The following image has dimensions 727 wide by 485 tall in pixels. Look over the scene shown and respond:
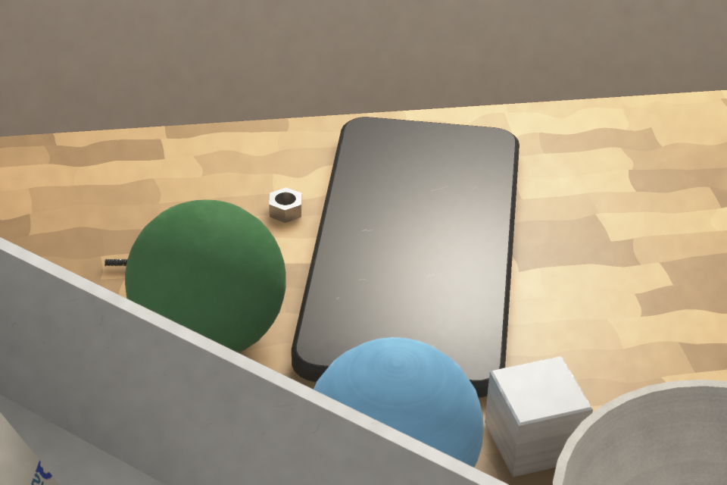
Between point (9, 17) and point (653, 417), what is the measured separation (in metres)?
0.569

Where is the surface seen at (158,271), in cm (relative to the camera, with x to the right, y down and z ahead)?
(-6.9, 1.0, 49.8)

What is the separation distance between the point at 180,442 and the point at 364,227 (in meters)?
0.147

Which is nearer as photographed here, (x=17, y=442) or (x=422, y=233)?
(x=17, y=442)

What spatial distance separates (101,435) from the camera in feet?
1.603

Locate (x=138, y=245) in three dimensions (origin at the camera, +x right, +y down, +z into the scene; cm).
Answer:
(-7.7, 0.1, 51.0)

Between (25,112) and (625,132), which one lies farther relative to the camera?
(25,112)

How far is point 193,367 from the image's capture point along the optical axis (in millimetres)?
437

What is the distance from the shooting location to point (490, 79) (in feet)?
3.260

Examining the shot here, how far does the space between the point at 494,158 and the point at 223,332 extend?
167 millimetres

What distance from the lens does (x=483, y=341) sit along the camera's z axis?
0.531m

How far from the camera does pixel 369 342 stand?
46.6 cm

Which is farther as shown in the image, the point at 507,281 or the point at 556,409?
the point at 507,281

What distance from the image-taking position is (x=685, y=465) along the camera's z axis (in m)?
0.484

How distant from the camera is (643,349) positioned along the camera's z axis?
54.1 cm

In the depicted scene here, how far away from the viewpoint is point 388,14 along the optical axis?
0.951 m

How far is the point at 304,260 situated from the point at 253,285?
0.077 metres
